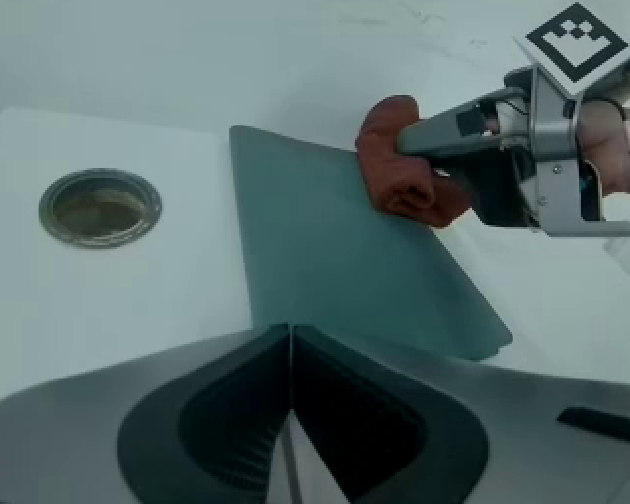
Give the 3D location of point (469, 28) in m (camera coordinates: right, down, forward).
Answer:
(0.183, -0.242, 0.260)

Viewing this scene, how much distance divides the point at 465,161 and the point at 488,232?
14.0 cm

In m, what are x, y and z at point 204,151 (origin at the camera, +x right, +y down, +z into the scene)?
(-0.089, -0.079, 0.219)

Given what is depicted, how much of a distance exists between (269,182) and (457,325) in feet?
0.508

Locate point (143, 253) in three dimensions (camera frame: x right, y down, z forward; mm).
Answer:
(-86, 4, 139)

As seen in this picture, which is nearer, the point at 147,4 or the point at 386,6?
the point at 147,4

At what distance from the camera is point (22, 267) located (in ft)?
0.337

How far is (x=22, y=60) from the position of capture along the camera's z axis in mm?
151

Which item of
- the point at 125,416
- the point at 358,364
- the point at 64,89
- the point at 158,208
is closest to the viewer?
the point at 125,416

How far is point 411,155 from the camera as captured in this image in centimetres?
23.4

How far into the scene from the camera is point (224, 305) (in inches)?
5.51

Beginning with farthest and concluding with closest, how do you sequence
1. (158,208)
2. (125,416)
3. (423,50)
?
(423,50) → (158,208) → (125,416)

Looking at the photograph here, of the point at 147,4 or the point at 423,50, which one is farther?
the point at 423,50

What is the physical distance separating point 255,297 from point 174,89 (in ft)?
0.676

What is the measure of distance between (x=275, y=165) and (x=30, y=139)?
187 millimetres

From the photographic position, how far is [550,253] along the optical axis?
1.169 ft

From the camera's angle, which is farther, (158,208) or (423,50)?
(423,50)

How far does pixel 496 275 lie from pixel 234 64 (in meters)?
0.309

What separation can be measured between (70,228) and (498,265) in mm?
343

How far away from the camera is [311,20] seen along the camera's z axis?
0.215 m

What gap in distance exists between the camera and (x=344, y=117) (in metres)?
0.297

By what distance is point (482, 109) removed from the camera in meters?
0.185

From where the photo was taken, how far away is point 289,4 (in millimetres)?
199
